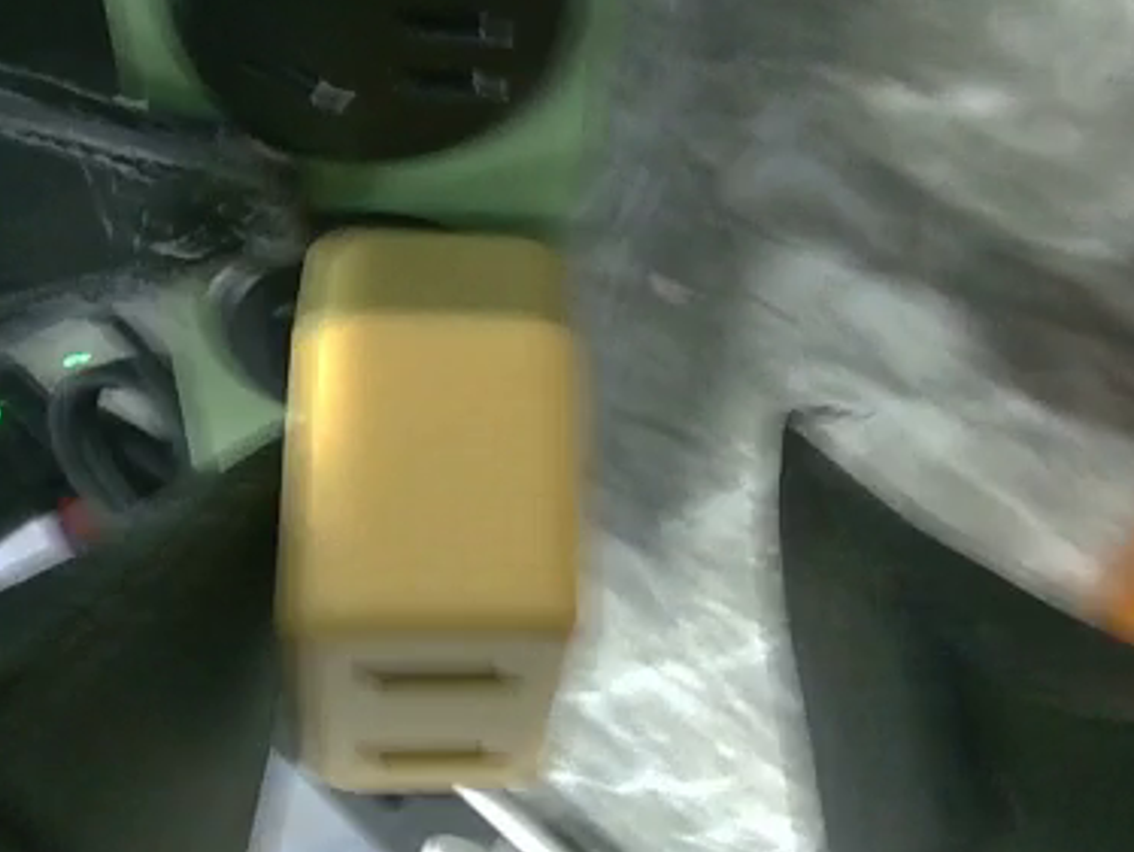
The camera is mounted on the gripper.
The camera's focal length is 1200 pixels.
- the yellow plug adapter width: 2.7 centimeters.
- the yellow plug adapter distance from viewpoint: 10.3 centimeters.
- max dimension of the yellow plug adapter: 5.7 centimeters.
